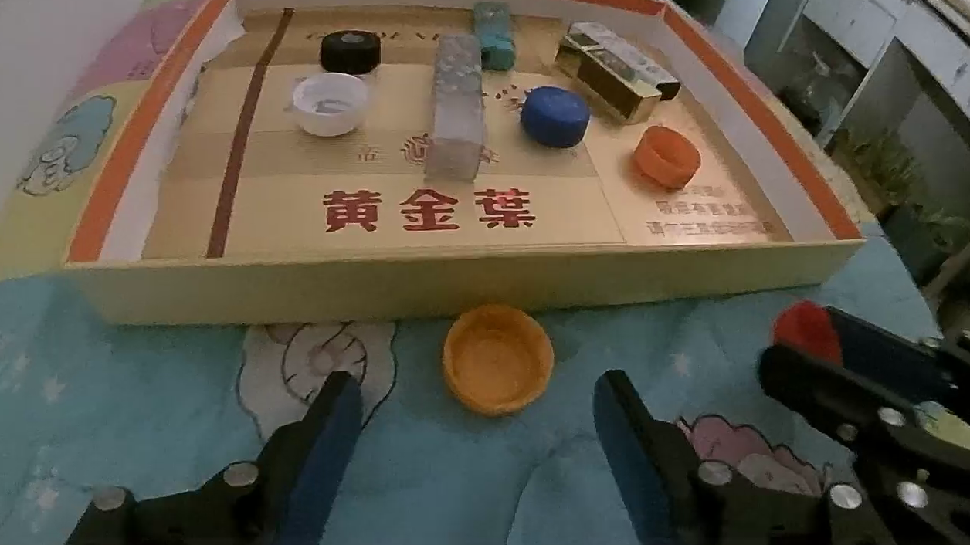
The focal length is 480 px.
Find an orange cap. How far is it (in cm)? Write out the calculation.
Location: (495, 352)
Opposite edges: (465, 312), (526, 404)
Span in pixels = √((526 - 465)² + (404 - 312)²) = 110 px
Real span ≈ 3.1 cm
Distance = focal length × real span / span in pixels = 480 × 3.1 / 110 = 13.5 cm
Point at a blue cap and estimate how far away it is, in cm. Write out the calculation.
Location: (555, 115)
Opposite edges: (523, 105), (586, 129)
Span in pixels = √((586 - 523)² + (129 - 105)²) = 67 px
Real span ≈ 2.9 cm
Distance = focal length × real span / span in pixels = 480 × 2.9 / 67 = 20.8 cm
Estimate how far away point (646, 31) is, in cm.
30.3
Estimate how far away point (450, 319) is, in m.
0.142
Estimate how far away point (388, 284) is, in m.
0.123
